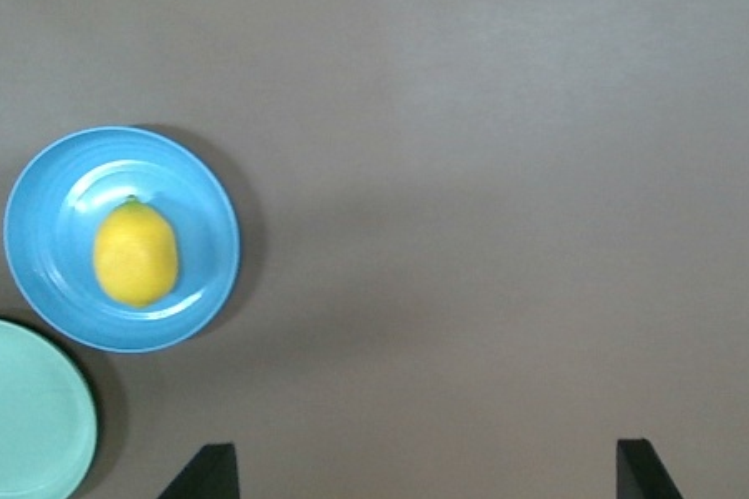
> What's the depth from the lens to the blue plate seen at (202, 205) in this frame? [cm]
Its depth is about 55.4 centimetres.
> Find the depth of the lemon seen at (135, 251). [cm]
Roughly 51.1 centimetres.
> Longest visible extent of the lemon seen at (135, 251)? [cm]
Looks like 8.8 centimetres.
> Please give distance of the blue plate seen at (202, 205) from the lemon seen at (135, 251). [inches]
They're about 2.7 inches apart.
